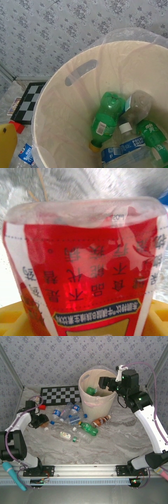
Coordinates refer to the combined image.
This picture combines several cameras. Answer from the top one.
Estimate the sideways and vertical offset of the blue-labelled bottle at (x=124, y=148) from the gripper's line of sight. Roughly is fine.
3 in to the right, 10 in down
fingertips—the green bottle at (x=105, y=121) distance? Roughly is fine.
12 in
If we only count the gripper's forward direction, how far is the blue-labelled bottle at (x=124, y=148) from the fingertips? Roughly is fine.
8 in
